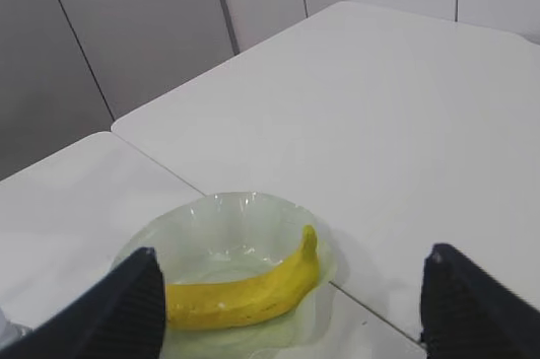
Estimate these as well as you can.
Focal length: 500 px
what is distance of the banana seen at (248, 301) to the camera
45.4 centimetres.

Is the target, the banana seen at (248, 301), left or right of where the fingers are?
Left.

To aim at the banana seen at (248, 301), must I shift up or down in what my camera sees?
Down.

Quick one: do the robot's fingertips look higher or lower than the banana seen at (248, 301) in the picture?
Higher.

